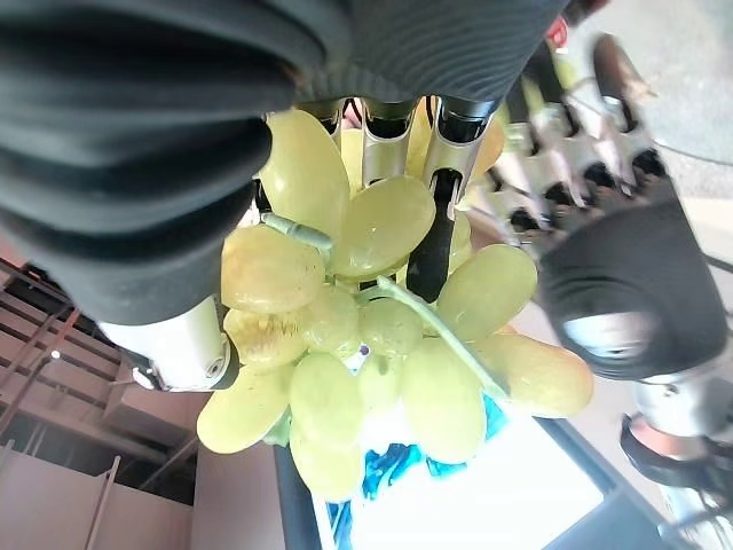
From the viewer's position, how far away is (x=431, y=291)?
12.6cm

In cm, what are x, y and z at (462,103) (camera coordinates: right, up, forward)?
(2.9, 4.9, 9.5)

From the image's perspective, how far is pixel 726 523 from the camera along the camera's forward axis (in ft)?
0.54

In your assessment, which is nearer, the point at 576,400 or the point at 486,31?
the point at 486,31

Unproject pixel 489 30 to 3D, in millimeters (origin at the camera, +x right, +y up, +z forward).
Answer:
(24, 46, 63)

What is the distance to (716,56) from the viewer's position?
49.8 centimetres

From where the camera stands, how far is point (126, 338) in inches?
2.80

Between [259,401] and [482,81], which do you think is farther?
[259,401]

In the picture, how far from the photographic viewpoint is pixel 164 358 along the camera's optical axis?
0.08 metres

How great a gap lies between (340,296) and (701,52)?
72.8 cm

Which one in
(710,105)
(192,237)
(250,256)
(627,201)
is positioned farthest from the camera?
(710,105)

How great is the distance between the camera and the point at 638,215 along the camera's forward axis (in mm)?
186

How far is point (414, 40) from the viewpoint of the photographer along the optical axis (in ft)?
0.20

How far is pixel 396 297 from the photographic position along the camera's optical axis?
0.12 meters

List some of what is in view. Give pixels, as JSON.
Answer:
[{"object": "grapes", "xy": [378, 332]}]

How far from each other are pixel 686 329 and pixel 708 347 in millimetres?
13

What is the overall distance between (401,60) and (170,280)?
5.7cm

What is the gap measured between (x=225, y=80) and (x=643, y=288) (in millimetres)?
208
